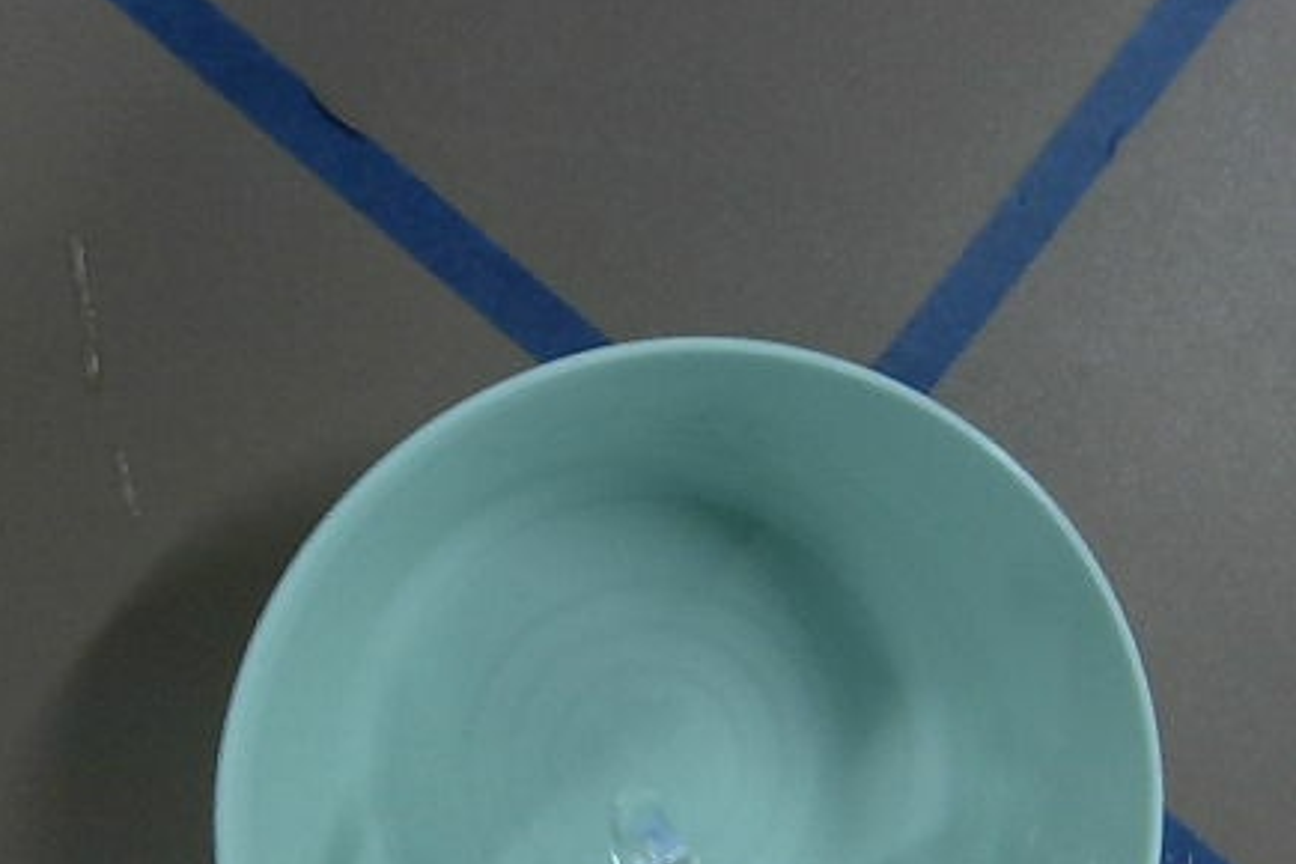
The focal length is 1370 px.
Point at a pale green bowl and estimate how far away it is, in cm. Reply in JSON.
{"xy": [719, 579], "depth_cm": 21.0}
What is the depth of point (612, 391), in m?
0.177
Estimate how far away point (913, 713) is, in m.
0.209
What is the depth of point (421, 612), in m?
0.203
